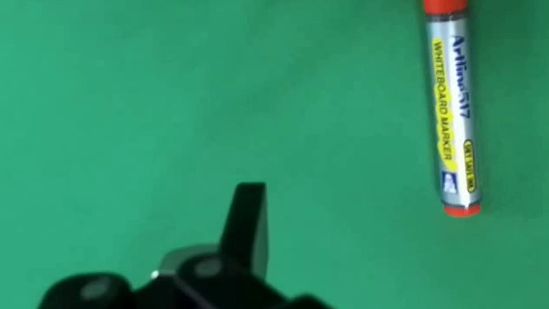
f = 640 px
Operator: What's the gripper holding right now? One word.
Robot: Nothing
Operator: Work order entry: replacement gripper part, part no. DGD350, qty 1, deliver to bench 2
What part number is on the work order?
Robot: The part number is DGD350.
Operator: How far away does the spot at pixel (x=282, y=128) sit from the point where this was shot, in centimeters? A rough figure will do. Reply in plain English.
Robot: I'd say 29 centimeters.
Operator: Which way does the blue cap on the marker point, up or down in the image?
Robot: The cap is red, not blue; it points up.
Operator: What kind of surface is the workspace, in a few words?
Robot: Plain green surface
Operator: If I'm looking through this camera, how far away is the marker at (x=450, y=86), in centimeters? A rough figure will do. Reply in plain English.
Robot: It's about 26 centimeters away.
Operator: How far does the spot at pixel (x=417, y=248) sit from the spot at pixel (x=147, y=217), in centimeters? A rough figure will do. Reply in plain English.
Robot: Roughly 13 centimeters in a straight line.
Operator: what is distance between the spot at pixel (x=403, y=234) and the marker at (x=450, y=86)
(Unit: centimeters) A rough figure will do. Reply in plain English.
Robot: Somewhere around 8 centimeters.
